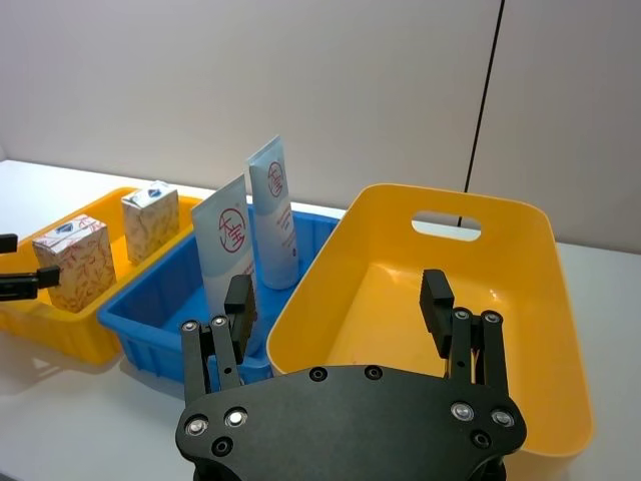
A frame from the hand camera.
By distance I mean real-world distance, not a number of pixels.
Operator: If I drew a straight line from pixel (150,243) to pixel (428,261), how long would it be? Reply in plain English.
Robot: They're about 342 mm apart.
Operator: how about pixel (150,243), is it farther than 1000 mm from the camera
Robot: No
Operator: Estimate the distance between the camera and pixel (599,447). Reply in plain English.
Robot: About 317 mm from the camera.
Operator: What distance separates pixel (81,406) from the camera? Reply in plain English.
Robot: I'd say 347 mm.
Operator: how far apart pixel (477,16) and pixel (120,226)
Reply in plain English.
Robot: approx 542 mm
